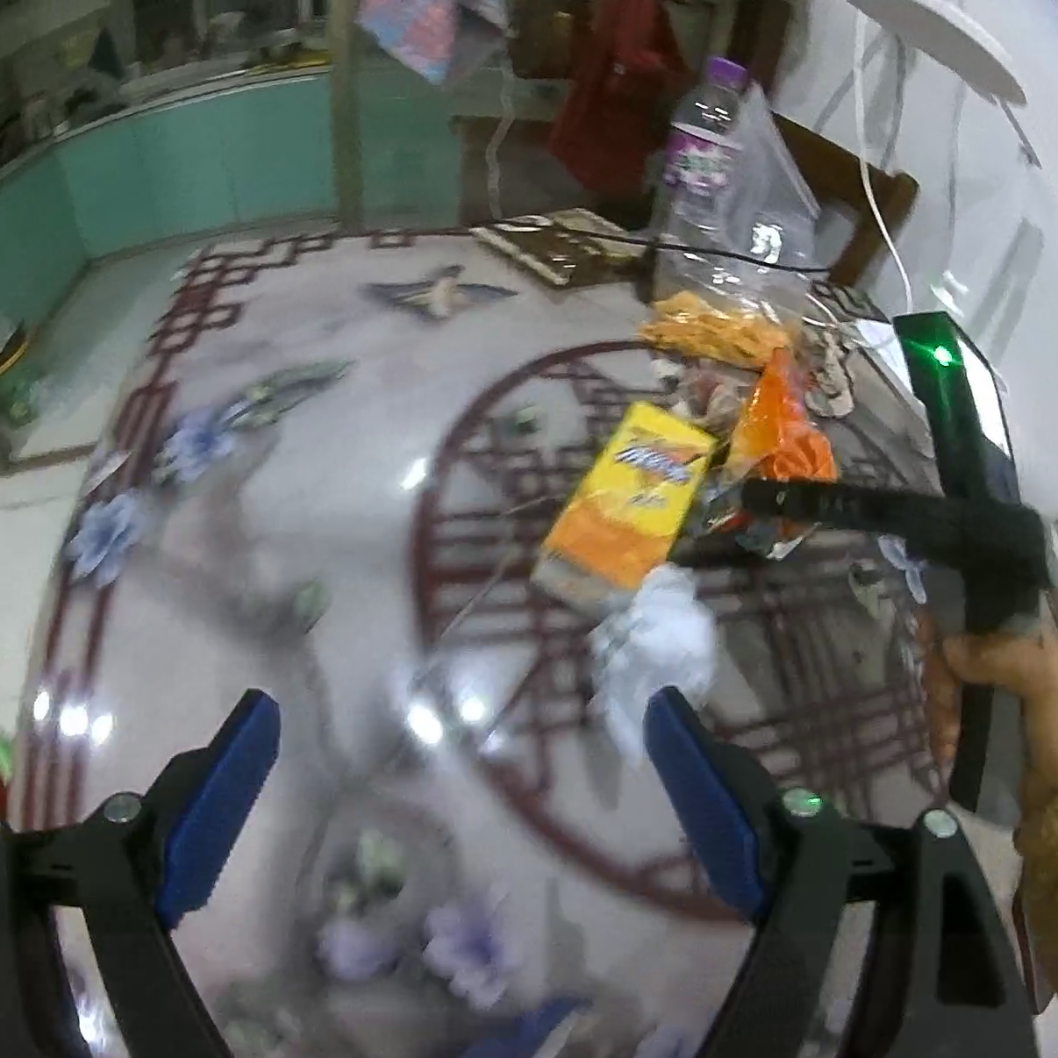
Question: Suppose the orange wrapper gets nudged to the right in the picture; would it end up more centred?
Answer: no

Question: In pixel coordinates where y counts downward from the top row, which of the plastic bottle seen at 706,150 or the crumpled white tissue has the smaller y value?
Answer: the plastic bottle

